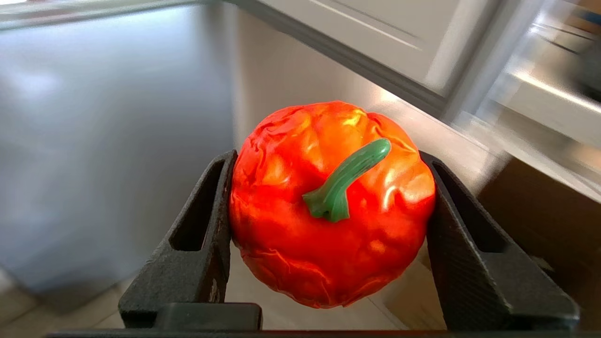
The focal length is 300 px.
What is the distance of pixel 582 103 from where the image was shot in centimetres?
39.9

